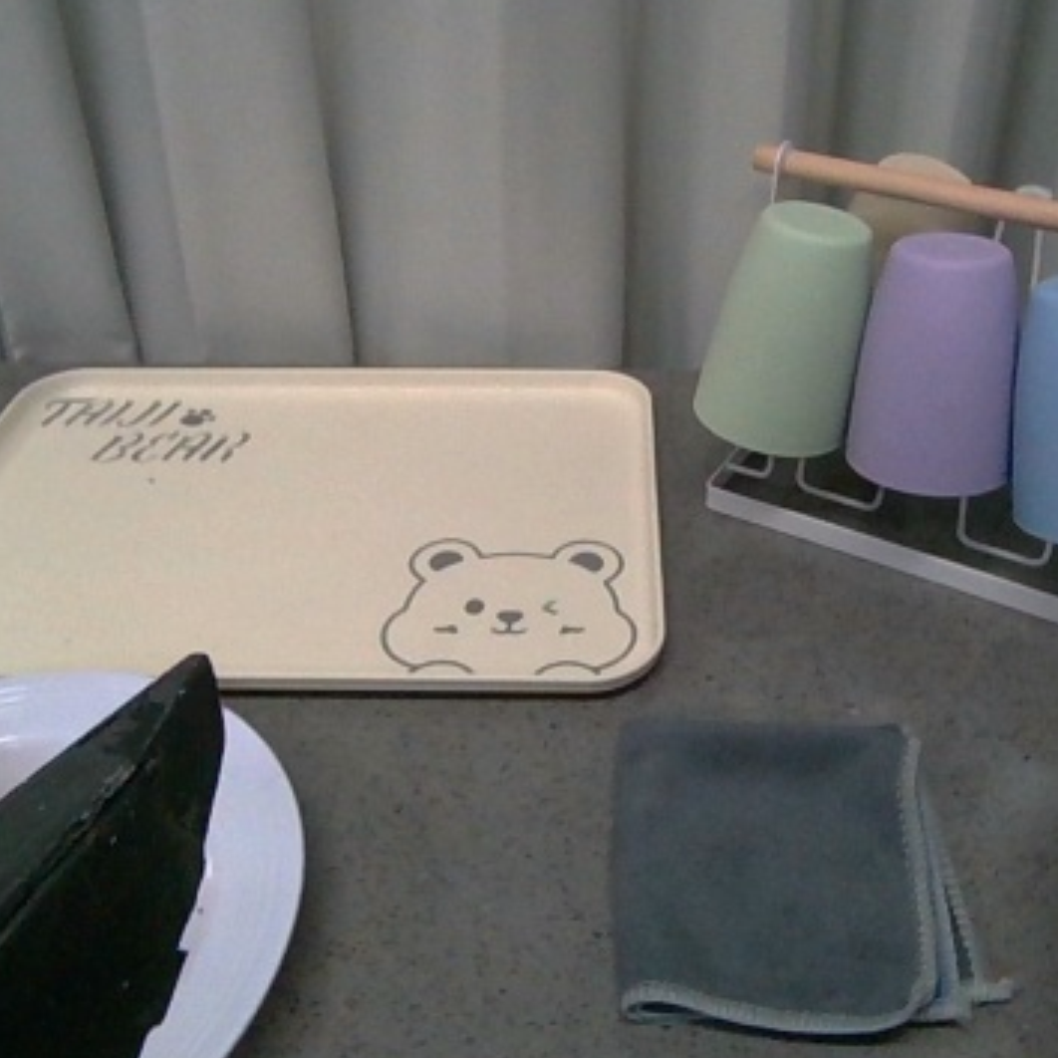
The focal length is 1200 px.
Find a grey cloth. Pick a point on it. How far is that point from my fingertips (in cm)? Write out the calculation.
Where the fingertips would meet: pixel (687, 685), depth ≈ 10.0 cm
Grey cloth: pixel (787, 898), depth ≈ 42.2 cm
Forward = object depth - fingertip depth = 42.2 - 10.0 = 32.2 cm
Right of the fingertips ≈ 6.1 cm
Down from the fingertips ≈ 14.8 cm
Straight-line distance = sqrt(forward^2 + right^2 + down^2) = sqrt(32.2^2 + 6.1^2 + 14.8^2) = 36.0 cm
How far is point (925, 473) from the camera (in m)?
0.55
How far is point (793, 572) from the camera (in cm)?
60.2
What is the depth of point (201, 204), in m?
0.72
